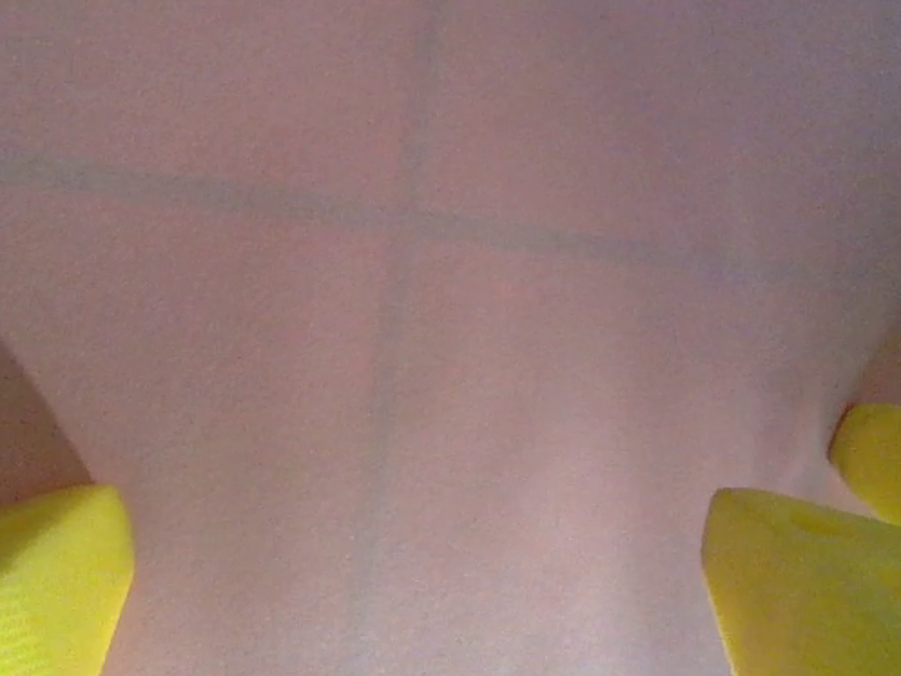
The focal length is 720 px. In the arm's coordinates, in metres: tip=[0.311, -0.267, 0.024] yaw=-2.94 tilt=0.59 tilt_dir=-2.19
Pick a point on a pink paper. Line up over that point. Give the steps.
Pink paper: pixel (437, 212)
Going straight down, the gripper lands at: (362, 480)
Error right in the picture ≈ 0.012 m
Error up in the picture ≈ 0.040 m
Picture right, in the arm's axes = (cos(yaw), sin(yaw)) = (cos(-2.94), sin(-2.94)) = (-0.980, -0.200)
Picture up, in the arm's axes = (-sin(yaw), cos(yaw)) = (0.200, -0.980)
Move = error right · picture right + error up · picture up = 0.012 · (-0.980, -0.200) + 0.040 · (0.200, -0.980) = (-0.004, -0.042) m
Target = tip + move = (0.311, -0.267) + (-0.004, -0.042) = (0.307, -0.309) m
Length of the move = √((-0.004)² + (-0.042)²) = 0.042 m
Lined up already (within 0.02 m)? 0.042 ≥ 0.02, so no
